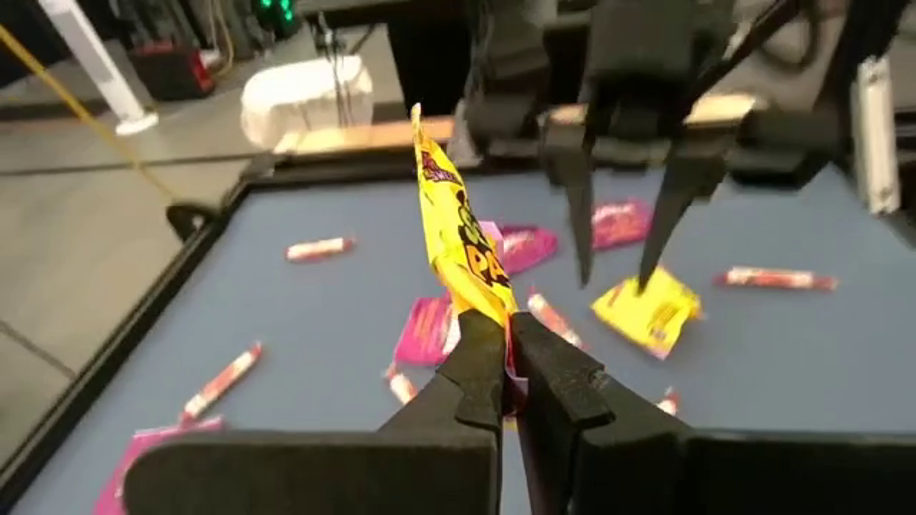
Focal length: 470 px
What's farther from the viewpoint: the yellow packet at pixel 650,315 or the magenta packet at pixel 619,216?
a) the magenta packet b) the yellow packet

a) the magenta packet

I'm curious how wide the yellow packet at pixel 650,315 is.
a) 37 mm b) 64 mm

b) 64 mm

